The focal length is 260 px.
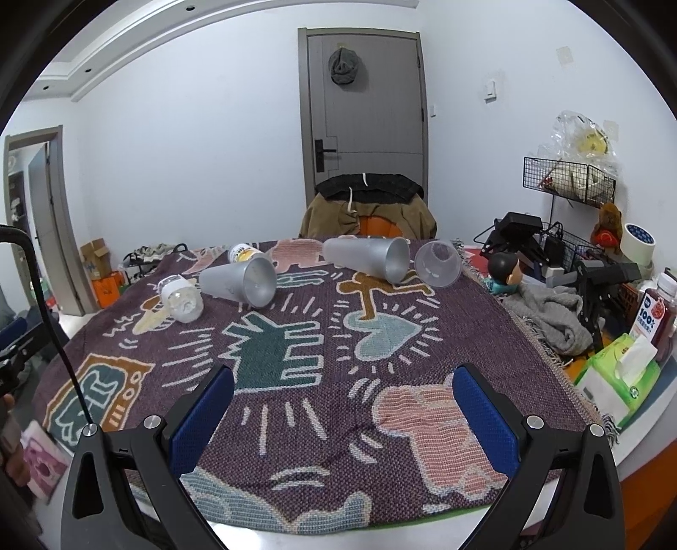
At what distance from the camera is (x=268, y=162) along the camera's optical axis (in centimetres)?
163.0

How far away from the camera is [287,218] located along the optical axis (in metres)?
1.835

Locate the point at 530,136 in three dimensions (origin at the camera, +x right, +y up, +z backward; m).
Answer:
(0.672, 0.556, -0.626)

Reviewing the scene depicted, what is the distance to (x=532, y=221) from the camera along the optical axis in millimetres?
428

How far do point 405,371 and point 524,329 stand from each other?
0.629 feet

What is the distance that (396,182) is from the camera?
1.097 metres

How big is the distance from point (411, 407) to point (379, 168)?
69.70 inches

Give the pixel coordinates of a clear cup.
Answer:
(438, 265)

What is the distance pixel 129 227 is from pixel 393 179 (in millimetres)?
2223

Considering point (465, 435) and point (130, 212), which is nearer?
point (465, 435)

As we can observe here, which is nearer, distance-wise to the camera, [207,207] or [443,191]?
[443,191]

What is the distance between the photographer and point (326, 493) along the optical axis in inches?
6.56

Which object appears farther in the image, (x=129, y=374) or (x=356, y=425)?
(x=129, y=374)

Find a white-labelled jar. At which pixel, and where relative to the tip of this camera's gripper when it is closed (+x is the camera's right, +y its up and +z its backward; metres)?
(182, 301), offset (-0.266, 0.021, -0.245)

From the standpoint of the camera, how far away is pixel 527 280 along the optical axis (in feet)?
1.519

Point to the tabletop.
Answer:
[427,518]

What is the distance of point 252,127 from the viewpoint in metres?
1.494

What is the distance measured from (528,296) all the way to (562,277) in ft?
0.407

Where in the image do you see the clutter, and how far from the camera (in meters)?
(546, 317), 0.312 meters

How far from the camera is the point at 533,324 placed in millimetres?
318

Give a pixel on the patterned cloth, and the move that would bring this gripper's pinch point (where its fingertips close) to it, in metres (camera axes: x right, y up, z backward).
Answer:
(296, 381), offset (-0.054, -0.067, -0.155)

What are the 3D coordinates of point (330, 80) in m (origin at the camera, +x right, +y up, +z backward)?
(-0.082, 1.450, -1.358)

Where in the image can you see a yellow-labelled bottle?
(243, 253)
